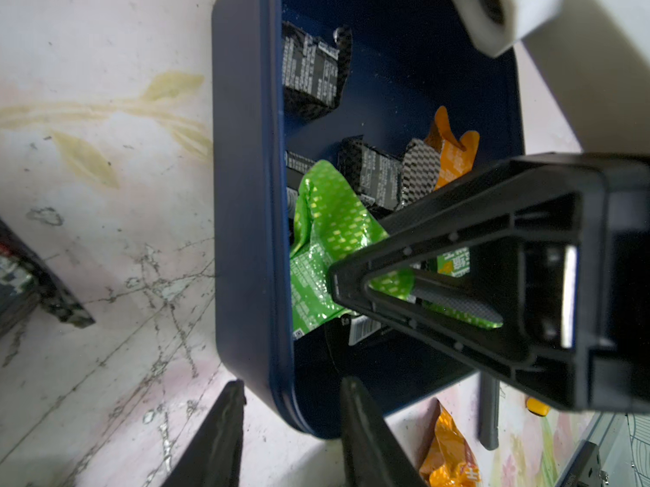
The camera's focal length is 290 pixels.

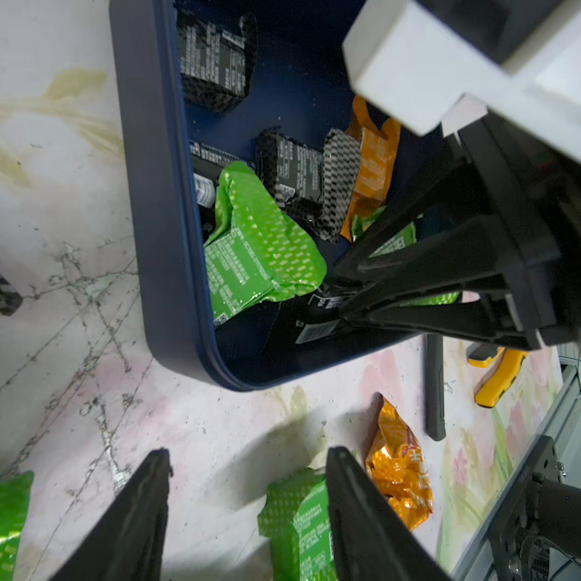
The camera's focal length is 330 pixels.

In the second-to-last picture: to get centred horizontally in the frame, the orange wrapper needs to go left.
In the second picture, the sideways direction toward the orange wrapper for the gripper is right.
